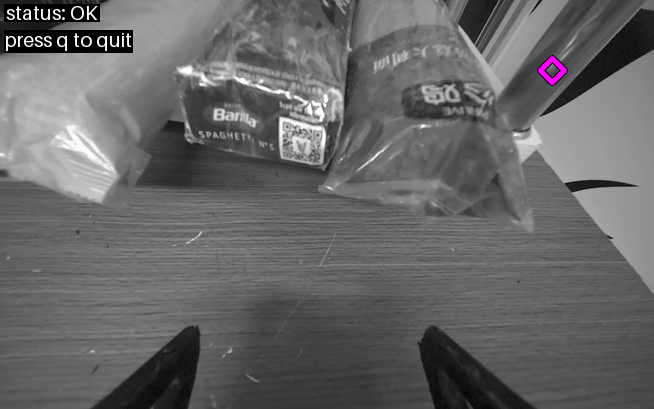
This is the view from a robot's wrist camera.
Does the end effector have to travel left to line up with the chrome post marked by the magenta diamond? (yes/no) no
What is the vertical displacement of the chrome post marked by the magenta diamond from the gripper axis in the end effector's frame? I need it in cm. up: 9.3cm
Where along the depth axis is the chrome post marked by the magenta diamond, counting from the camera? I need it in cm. 11.8cm
